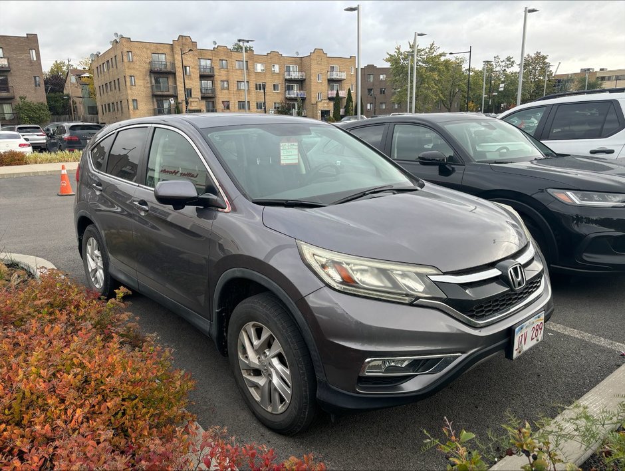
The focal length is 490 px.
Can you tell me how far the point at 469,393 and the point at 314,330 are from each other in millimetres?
1367

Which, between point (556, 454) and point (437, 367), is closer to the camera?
point (556, 454)

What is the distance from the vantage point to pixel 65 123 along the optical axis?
1004 inches

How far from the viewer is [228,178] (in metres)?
3.07

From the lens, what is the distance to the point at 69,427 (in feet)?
6.64

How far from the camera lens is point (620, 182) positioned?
172 inches

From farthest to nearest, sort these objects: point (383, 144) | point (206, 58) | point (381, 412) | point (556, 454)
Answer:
point (206, 58) → point (383, 144) → point (381, 412) → point (556, 454)

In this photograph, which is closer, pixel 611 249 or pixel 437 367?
pixel 437 367

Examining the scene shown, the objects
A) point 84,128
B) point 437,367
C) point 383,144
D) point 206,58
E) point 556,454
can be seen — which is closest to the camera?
point 556,454

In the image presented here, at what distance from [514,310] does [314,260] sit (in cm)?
114

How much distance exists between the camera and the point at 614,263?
421cm

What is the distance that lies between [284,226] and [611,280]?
4.14m

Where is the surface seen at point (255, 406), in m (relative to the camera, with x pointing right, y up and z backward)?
(-0.33, -1.00, -2.83)

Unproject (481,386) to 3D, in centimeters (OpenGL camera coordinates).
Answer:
(111, -99, -319)

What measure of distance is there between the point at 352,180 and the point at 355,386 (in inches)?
63.5

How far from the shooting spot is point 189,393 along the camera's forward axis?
10.6 feet

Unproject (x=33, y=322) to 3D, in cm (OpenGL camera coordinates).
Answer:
(-169, -52, -294)

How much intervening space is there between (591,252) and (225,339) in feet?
10.7

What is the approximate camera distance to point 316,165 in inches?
141

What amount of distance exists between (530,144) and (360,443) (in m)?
4.50

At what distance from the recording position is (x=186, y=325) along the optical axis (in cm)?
434

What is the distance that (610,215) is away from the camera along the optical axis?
13.8ft

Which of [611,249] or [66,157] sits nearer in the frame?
[611,249]
